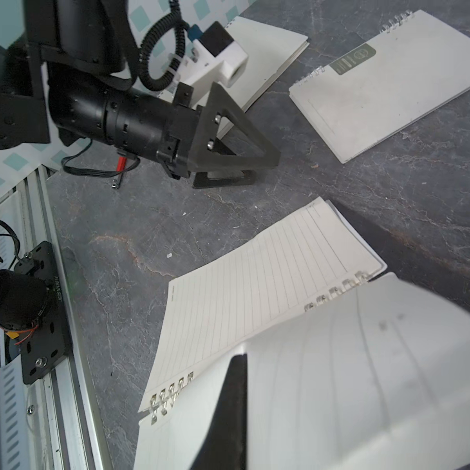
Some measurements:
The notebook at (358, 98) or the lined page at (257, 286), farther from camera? notebook
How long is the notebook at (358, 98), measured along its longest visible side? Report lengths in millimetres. 232
